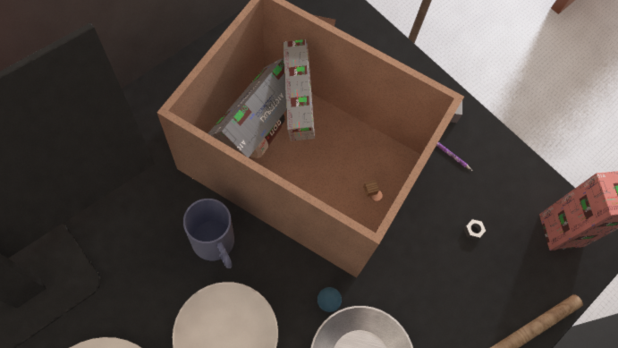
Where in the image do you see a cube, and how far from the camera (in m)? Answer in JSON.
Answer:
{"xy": [370, 188], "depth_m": 1.067}

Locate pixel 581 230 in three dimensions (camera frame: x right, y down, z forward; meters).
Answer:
(0.468, 0.097, 0.963)

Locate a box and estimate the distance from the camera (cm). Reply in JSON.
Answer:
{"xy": [298, 90], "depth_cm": 94.7}

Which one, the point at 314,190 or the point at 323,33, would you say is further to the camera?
the point at 314,190

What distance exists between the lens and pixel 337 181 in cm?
109.4

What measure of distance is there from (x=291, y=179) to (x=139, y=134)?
342 mm

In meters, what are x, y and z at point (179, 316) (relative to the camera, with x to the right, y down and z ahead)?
(-0.216, 0.237, 0.930)

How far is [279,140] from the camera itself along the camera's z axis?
112.0 centimetres

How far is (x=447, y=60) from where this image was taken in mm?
2013

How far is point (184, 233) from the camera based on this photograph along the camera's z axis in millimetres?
1034

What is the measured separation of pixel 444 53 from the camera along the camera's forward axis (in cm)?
202.4

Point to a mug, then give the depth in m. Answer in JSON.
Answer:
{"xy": [208, 228], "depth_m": 1.037}

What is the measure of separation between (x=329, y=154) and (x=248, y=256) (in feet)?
0.85

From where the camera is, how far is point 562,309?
1.00 meters

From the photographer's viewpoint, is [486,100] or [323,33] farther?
[486,100]

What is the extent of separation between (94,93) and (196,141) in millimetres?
223

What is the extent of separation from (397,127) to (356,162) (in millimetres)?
105

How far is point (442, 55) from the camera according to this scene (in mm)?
2019

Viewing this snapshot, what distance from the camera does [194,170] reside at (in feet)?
3.37
